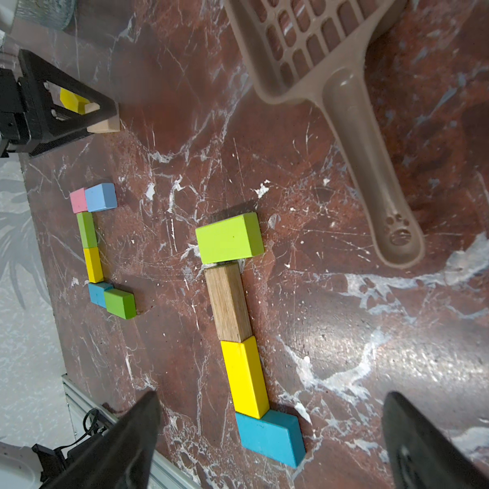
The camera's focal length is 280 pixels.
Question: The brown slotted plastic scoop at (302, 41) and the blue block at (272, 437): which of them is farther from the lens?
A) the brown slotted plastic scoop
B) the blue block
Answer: B

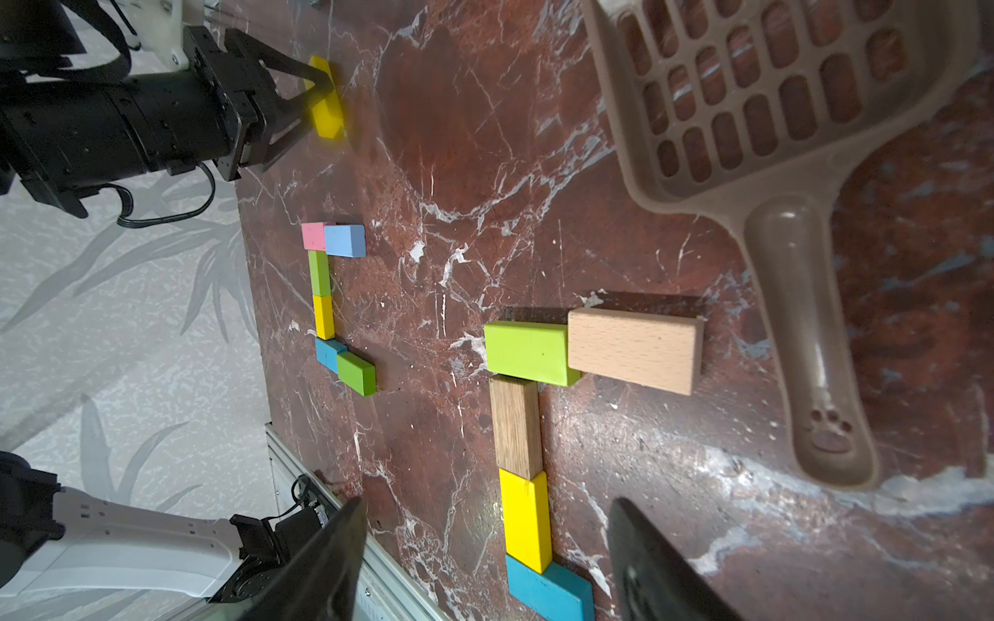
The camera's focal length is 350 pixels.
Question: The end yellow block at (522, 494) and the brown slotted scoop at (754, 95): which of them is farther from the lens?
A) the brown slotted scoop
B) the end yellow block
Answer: B

